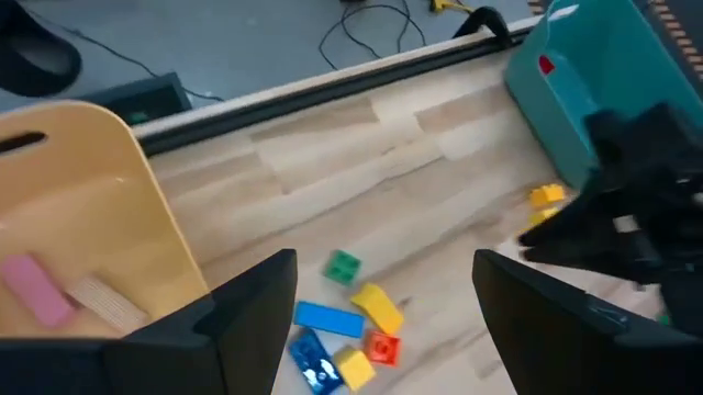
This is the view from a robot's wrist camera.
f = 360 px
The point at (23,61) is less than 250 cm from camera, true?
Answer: Yep
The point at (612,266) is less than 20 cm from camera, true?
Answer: Nope
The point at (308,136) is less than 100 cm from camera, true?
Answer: Yep
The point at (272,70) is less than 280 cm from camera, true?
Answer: Yep
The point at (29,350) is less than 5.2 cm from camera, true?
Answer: Yep
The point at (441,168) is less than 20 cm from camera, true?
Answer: Nope
